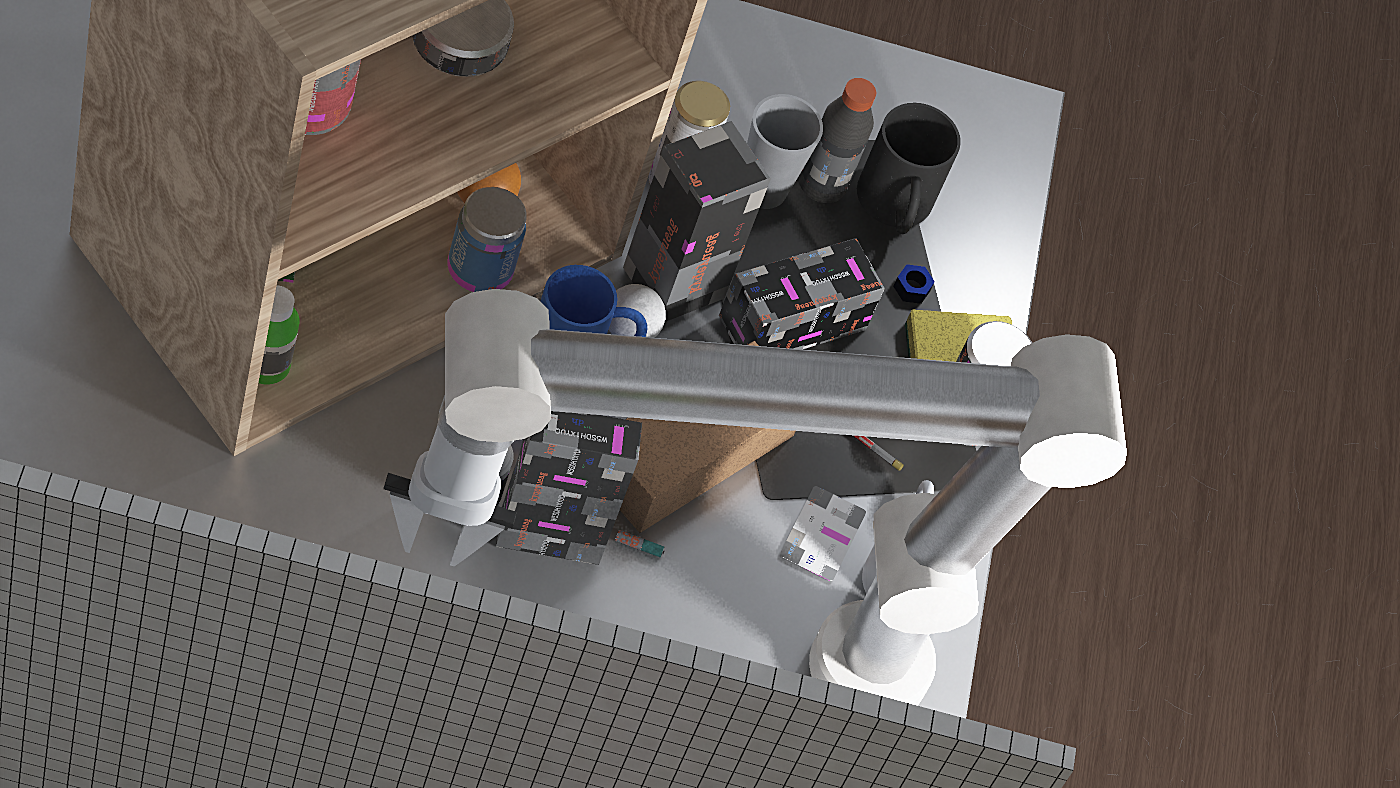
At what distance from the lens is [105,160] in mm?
2957

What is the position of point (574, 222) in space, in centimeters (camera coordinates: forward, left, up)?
(321.9, 11.9, 16.3)

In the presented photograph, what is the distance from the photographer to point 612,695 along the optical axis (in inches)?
103.01

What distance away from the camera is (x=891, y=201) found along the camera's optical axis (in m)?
3.278

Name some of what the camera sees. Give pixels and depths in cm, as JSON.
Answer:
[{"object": "bottle", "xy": [840, 143], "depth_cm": 322.6}, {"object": "box", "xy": [803, 298], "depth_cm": 314.9}]

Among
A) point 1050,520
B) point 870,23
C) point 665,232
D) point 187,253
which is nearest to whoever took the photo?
point 187,253

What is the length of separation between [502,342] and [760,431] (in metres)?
0.484

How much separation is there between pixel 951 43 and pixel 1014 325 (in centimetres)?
122.4

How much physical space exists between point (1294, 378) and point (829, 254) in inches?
49.34

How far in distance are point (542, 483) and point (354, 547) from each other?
191mm

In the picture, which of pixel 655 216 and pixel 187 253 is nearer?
pixel 187 253

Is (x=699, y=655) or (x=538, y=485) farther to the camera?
(x=538, y=485)

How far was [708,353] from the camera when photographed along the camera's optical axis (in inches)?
104.62

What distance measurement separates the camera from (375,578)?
2.545 m

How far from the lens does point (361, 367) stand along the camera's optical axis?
3.084 metres

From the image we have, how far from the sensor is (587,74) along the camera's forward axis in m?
2.966

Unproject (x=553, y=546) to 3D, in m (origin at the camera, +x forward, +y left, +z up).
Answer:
(3.019, 0.130, -0.136)

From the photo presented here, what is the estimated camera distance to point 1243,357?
13.989 ft
